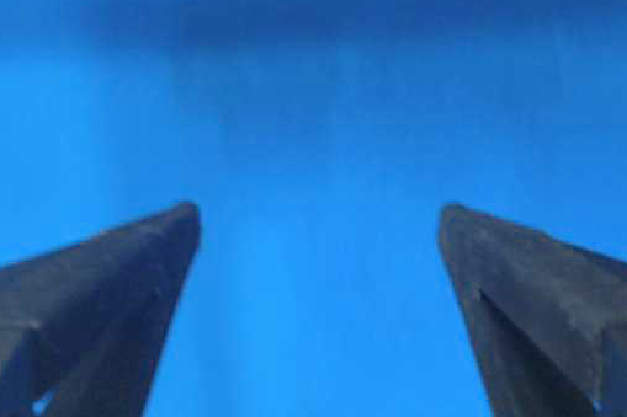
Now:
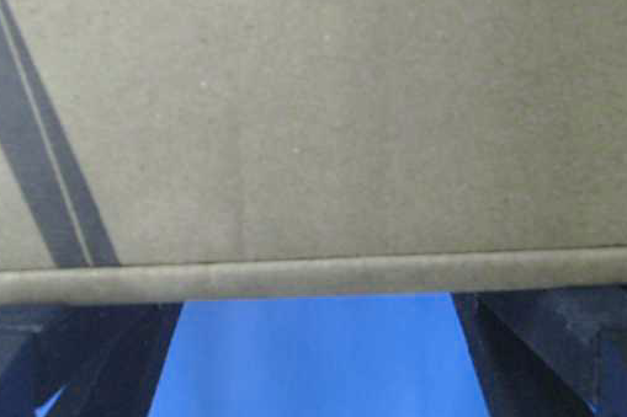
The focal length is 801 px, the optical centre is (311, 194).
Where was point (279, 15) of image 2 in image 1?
out of view
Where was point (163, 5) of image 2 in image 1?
out of view
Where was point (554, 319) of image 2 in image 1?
on the gripper
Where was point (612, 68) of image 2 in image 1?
out of view
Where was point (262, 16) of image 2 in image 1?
out of view
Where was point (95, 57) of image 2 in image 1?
out of view
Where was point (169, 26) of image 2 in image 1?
out of view
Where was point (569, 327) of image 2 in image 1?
on the gripper
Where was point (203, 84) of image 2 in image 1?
out of view
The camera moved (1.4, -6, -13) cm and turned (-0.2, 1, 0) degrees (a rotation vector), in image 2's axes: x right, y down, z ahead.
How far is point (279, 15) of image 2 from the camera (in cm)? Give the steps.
Match in image 1: out of view, so can't triangulate
Estimated depth ≈ 8.1 cm
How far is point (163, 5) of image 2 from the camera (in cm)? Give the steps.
Match in image 1: out of view, so can't triangulate
Estimated depth ≈ 8.1 cm
